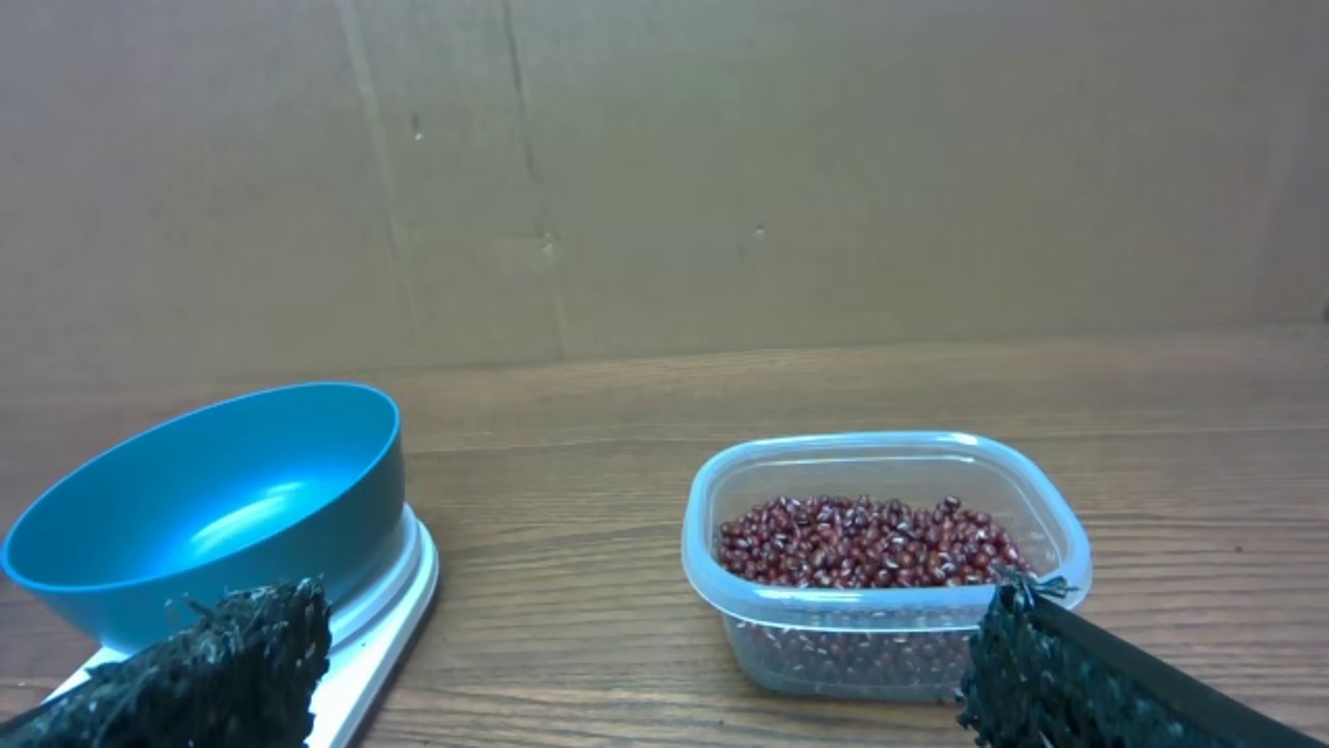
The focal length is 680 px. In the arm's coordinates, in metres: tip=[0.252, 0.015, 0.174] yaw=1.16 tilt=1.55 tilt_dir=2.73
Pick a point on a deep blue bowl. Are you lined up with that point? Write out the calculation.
Deep blue bowl: pixel (206, 510)
Where the gripper would land, going straight down: below the picture
Offset right in the picture ≈ -0.271 m
Offset up in the picture ≈ 0.235 m
Picture right, in the arm's axes = (cos(yaw), sin(yaw)) = (cos(1.16), sin(1.16)) = (0.399, 0.917)
Picture up, in the arm's axes = (-sin(yaw), cos(yaw)) = (-0.917, 0.399)
Move = offset right * picture right + offset up * picture up = -0.271 * (0.399, 0.917) + 0.235 * (-0.917, 0.399) = (-0.324, -0.155) m
New position = tip + move = (0.252, 0.015) + (-0.324, -0.155) = (-0.072, -0.140) m
Length of the move = sqrt((-0.324)^2 + (-0.155)^2) = 0.359 m
Lined up (within 0.02 m)? 0.359 >= 0.02, so no
